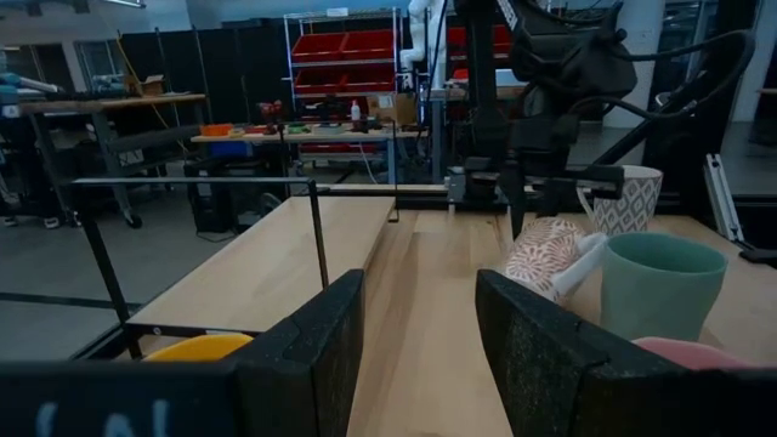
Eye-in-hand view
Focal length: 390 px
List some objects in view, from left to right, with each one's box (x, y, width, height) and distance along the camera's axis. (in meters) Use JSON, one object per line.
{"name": "cardboard box", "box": [125, 75, 39, 21], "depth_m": 3.777}
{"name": "red storage bin", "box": [291, 33, 56, 30], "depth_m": 3.711}
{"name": "red storage bin", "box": [294, 69, 52, 26], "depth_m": 3.766}
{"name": "red storage bin", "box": [342, 30, 51, 29], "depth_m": 3.665}
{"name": "red storage bin", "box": [345, 67, 50, 25], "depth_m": 3.680}
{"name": "cardboard box", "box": [367, 93, 49, 33], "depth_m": 3.073}
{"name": "green cup", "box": [601, 232, 126, 109], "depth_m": 0.310}

